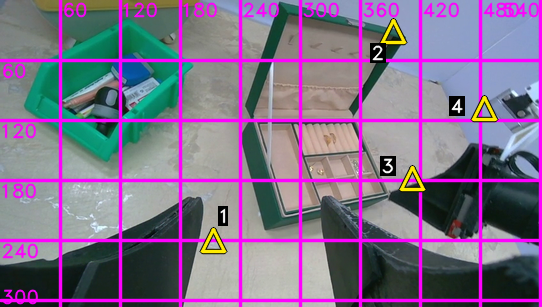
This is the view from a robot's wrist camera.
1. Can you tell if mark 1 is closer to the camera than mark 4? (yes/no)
yes
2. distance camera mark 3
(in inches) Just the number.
25.1
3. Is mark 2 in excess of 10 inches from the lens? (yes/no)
yes
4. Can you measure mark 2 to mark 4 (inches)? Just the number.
22.9
